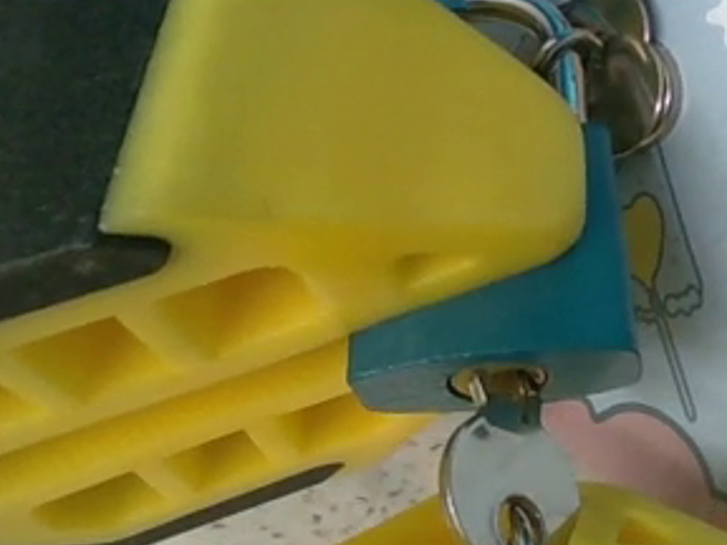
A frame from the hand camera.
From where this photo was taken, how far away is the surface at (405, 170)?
The distance from the camera to the surface at (405, 170) is 76 mm.
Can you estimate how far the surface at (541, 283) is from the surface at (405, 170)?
distance from the surface at (405, 170) to the surface at (541, 283) is roughly 16 mm
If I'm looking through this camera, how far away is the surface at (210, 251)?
Relative to the camera, the surface at (210, 251) sits at a depth of 70 mm.
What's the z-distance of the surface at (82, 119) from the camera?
From the look of it, the surface at (82, 119) is 70 mm from the camera.
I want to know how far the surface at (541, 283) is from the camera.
The camera depth at the surface at (541, 283) is 81 mm.
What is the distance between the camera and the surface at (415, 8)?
The surface at (415, 8) appears at a camera distance of 82 mm.
